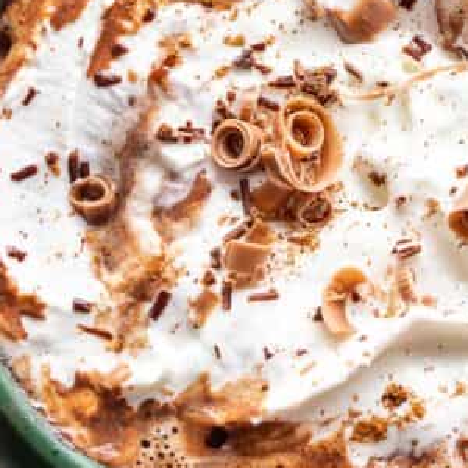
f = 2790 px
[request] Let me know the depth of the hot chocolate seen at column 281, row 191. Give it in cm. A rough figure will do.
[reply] 31 cm.
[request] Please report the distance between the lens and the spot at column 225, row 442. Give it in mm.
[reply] 314 mm.
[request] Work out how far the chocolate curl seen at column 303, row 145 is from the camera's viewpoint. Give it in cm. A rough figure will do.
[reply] 32 cm.
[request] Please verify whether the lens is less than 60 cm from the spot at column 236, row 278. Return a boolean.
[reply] True
